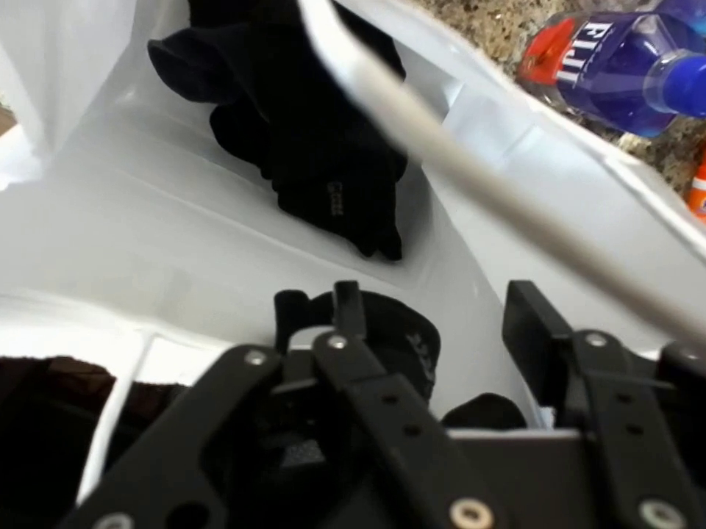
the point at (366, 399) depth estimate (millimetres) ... 97
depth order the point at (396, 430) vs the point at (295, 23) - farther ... point at (295, 23)
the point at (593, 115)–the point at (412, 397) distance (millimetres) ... 317
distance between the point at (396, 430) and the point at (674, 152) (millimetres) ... 357
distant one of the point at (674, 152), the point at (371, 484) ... point at (674, 152)
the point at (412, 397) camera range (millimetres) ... 98
